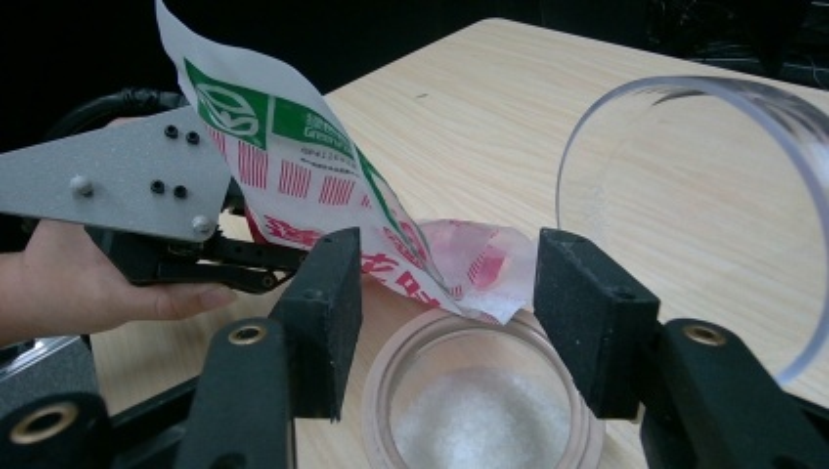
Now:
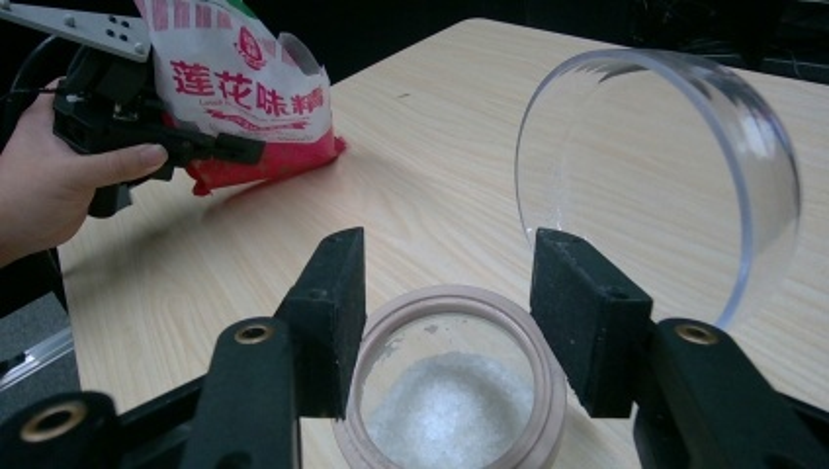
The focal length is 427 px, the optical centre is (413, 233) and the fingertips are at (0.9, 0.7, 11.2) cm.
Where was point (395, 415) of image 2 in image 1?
[421, 430]
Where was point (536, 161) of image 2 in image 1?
[580, 176]
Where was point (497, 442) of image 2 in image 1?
[526, 462]
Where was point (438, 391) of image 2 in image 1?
[466, 408]
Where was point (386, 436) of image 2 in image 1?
[412, 452]
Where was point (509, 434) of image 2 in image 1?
[538, 455]
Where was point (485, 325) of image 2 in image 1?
[512, 340]
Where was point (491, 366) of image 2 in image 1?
[517, 382]
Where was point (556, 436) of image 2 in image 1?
[595, 465]
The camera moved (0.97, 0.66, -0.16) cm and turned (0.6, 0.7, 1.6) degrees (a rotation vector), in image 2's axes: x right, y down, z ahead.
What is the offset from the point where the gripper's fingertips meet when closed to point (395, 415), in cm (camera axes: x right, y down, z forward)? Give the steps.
Match in image 1: (421, 430)
Lens distortion: small
With the camera's turn undone = (421, 430) rotated by (-0.6, -0.7, -1.6) degrees = (421, 435)
Disparity in x = 421 - 395 = 26 px
Pixels from centre = 421 - 413 = 8 px
Depth = (focal length * move right - pixels from centre * move ahead) / disparity = (427 * 0.97 - 8 * (-0.16)) / 26 = (414.19 - (-1.28)) / 26 = 415.47 / 26 = 16.0 cm
Right of the camera = (x - centre x) * depth / focal length = (395 - 413) * 16.0 / 427 = -0.7 cm
Down from the camera = (y - centre y) * depth / focal length = (415 - 233) * 16.0 / 427 = 6.8 cm
From the fingertips = (right, down, depth) - fingertips = (-0.7, 6.8, 16.0) - (0.9, 0.7, 11.2) = (-1.6, 6.1, 4.8) cm
Between the fingers? no
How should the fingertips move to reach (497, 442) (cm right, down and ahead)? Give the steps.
Match in image 1: (526, 462)
Lens distortion: small
With the camera's turn undone = (526, 462) rotated by (-0.6, -0.7, -1.6) degrees = (527, 464)
Disparity in x = 527 - 497 = 30 px
Pixels from centre = 527 - 413 = 114 px
Depth = (focal length * move right - pixels from centre * move ahead) / disparity = (427 * 0.97 - 114 * (-0.16)) / 30 = (414.19 - (-18.24)) / 30 = 432.43 / 30 = 14.4 cm
Right of the camera = (x - centre x) * depth / focal length = (497 - 413) * 14.4 / 427 = 2.8 cm
Down from the camera = (y - centre y) * depth / focal length = (442 - 233) * 14.4 / 427 = 7.0 cm
From the fingertips = (right, down, depth) - fingertips = (2.8, 7.0, 14.4) - (0.9, 0.7, 11.2) = (1.9, 6.3, 3.2) cm
Between the fingers? no
